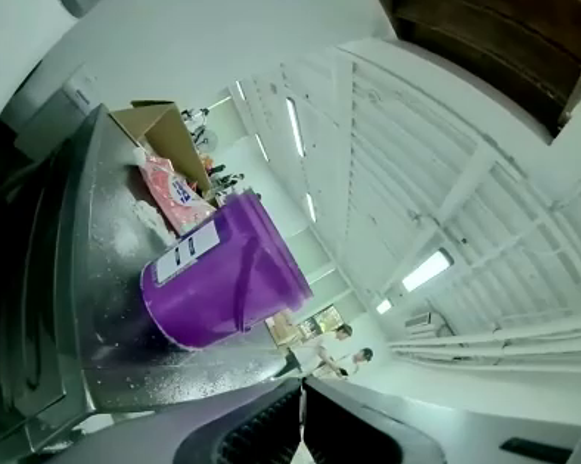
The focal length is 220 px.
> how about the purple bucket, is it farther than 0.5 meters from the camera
No
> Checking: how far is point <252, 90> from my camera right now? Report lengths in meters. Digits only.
3.99
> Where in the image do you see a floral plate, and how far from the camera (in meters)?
Floral plate not visible
